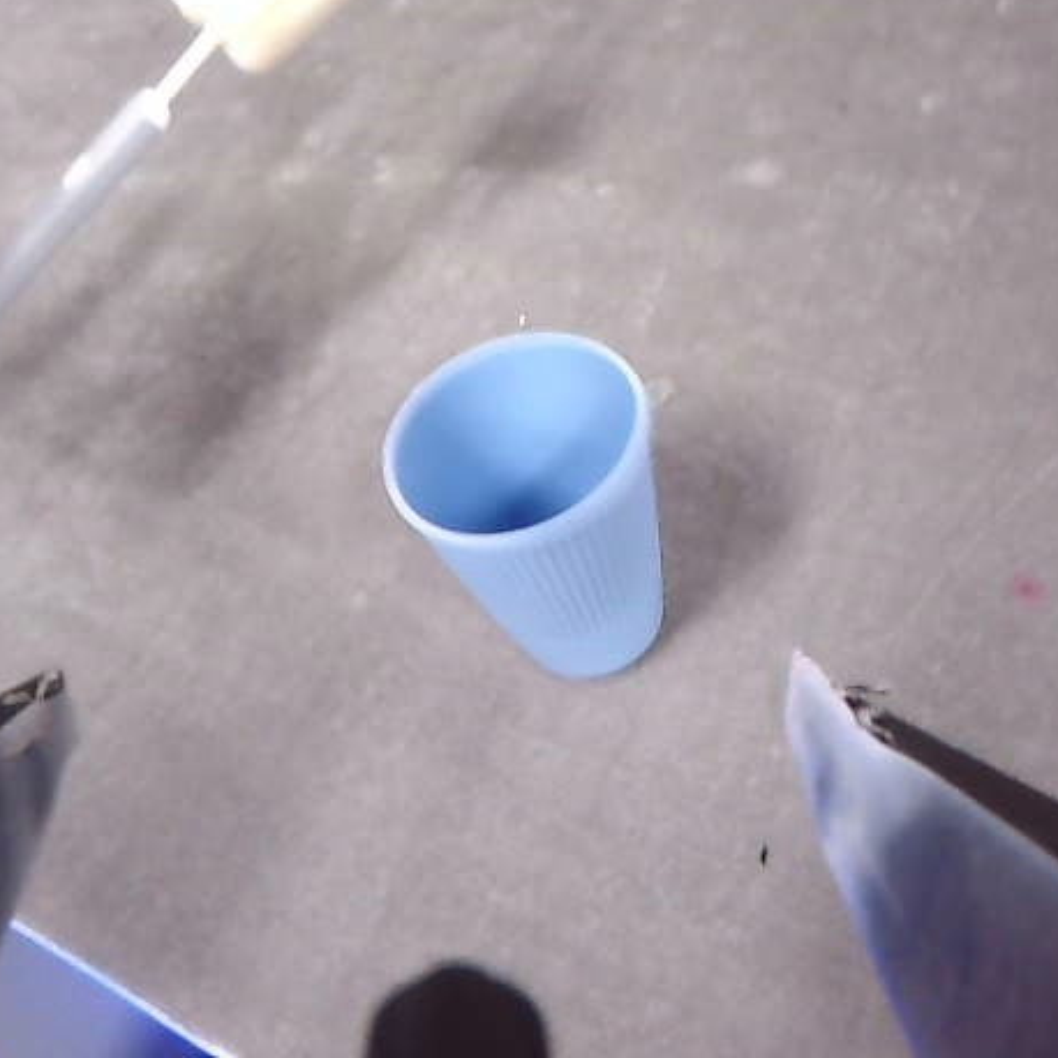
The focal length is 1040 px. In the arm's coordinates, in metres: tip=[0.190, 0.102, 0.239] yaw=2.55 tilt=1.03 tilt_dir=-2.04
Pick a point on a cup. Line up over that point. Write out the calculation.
Cup: at (518, 458)
Spot straight below the gripper: (581, 1044)
Offset right in the image ≈ -0.002 m
Offset up in the image ≈ 0.161 m
Image right, in the arm's axes = (cos(yaw), sin(yaw)) = (cos(2.55), sin(2.55)) = (-0.830, 0.558)
Image up, in the arm's axes = (-sin(yaw), cos(yaw)) = (-0.558, -0.830)
Move = offset right * image right + offset up * image up = -0.002 * (-0.830, 0.558) + 0.161 * (-0.558, -0.830) = (-0.088, -0.135) m
New position = tip + move = (0.190, 0.102) + (-0.088, -0.135) = (0.102, -0.033) m
Length of the move = sqrt((-0.088)^2 + (-0.135)^2) = 0.161 m
Lined up to begin with (within 0.02 m)? 0.161 >= 0.02, so no
